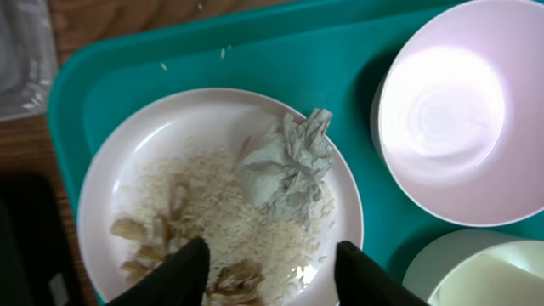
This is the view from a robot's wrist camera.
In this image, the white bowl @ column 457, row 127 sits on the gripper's right.
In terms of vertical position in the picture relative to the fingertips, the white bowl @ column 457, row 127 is further up.
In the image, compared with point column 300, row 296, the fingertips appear higher.
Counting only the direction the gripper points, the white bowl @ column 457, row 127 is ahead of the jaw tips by 10.7 cm.
